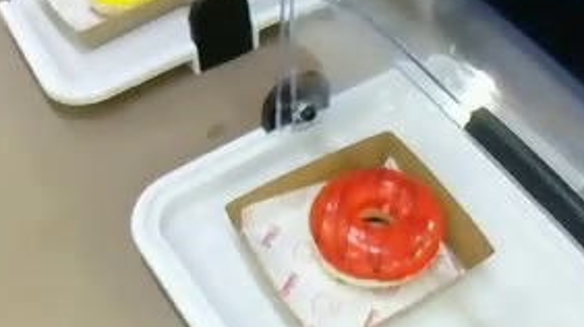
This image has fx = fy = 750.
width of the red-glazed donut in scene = 0.090 meters.
